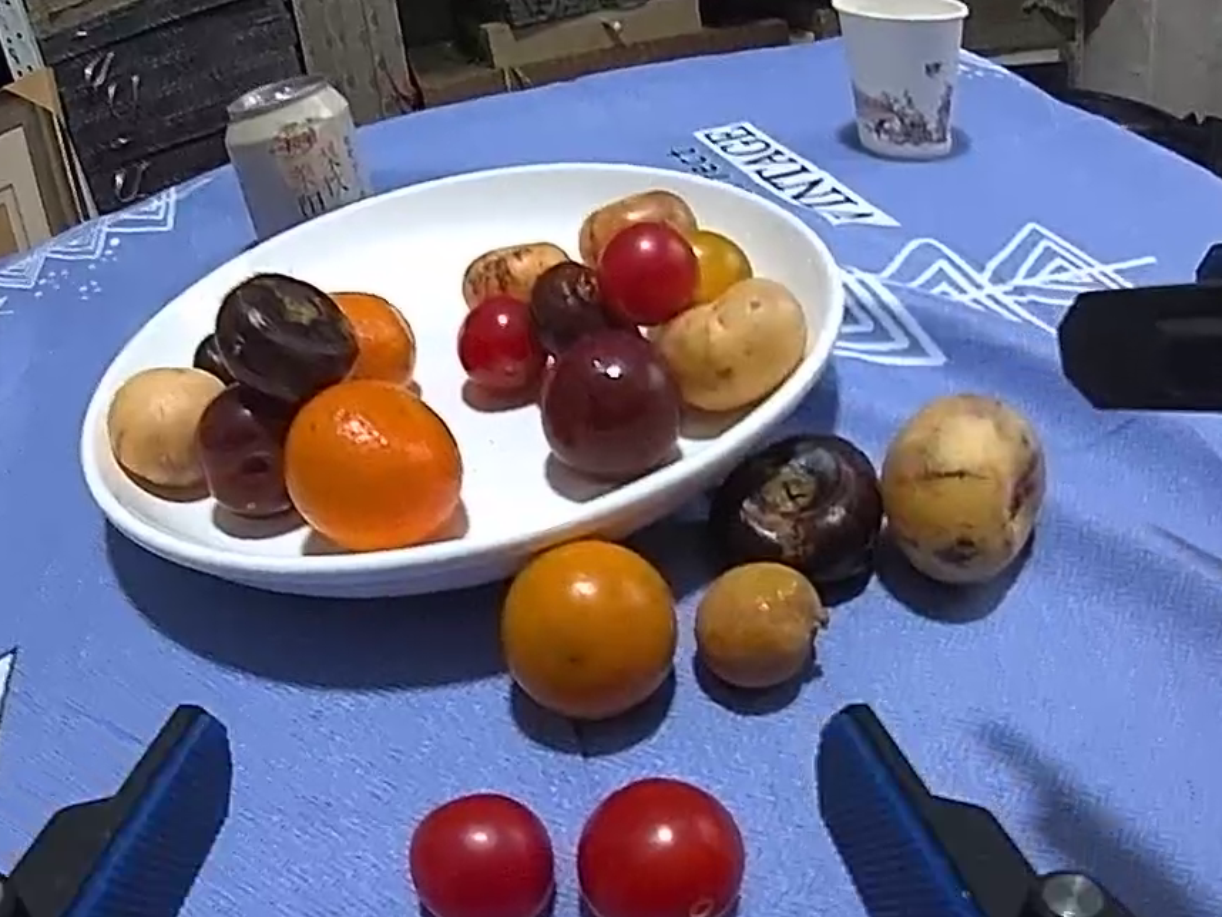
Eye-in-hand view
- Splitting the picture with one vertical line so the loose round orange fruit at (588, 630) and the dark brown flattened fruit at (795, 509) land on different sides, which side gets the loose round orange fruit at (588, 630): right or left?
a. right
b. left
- b
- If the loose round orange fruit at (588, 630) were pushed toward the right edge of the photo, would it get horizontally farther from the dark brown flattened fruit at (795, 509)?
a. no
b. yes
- a
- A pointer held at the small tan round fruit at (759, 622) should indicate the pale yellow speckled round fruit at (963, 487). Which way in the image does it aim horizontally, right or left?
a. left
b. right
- b
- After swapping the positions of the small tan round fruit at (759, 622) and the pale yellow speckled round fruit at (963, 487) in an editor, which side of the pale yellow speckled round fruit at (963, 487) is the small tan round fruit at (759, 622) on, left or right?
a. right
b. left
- a
